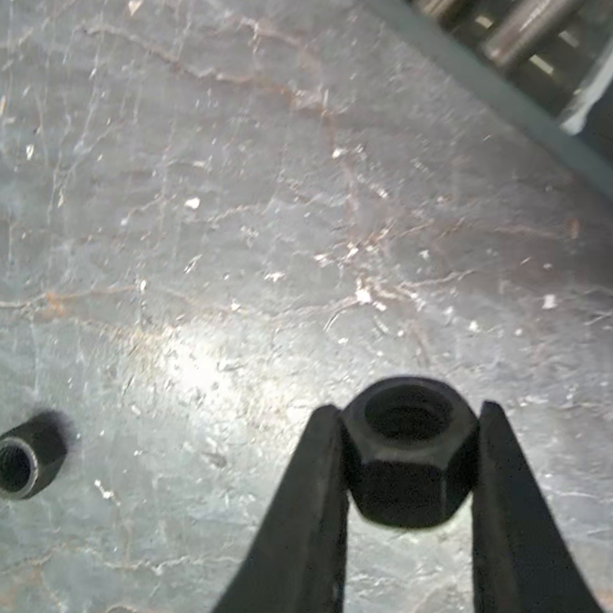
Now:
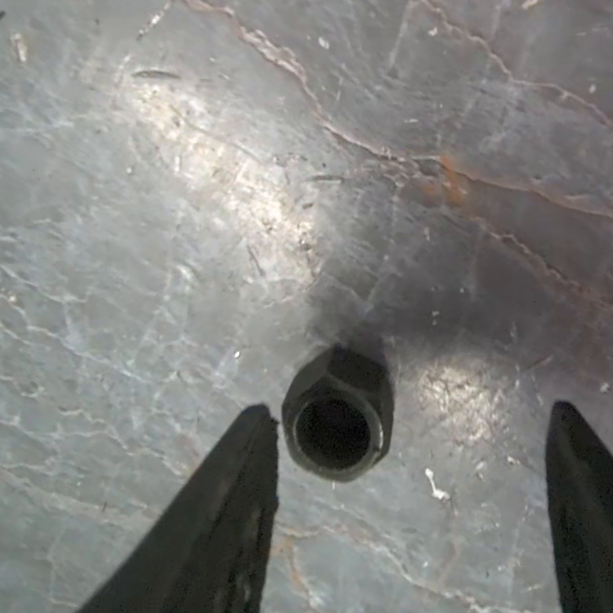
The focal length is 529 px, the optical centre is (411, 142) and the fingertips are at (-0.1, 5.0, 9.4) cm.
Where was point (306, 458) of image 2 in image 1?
[3, 491]
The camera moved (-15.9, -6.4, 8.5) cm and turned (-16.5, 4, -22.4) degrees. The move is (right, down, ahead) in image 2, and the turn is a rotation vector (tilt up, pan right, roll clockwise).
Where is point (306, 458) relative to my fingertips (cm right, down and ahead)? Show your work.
Match in image 1: (3, 491)
Lens distortion: small
With the camera's turn undone = (3, 491) rotated by (16.5, -4, 22.4) degrees = (-88, 148)
Shift in x = -88 − 306 = -394 px
Pixels from centre = -88 − 411 = -499 px
Depth = (focal length × move right − pixels from centre × move ahead) ÷ shift = (529 × (-15.9) − (-499) × 8.5) ÷ (-394) = (-8411.1 − (-4241.5)) ÷ (-394) = -4169.6 ÷ (-394) = 10.6 cm
Right of the camera ≈ -2.1 cm
Down from the camera ≈ 6.0 cm
Offset = (right, down, depth) − fingertips = (-2.1, 6.0, 10.6) − (-0.1, 5.0, 9.4) = (-2.0, 1.0, 1.2) cm
Between the fingers? maybe
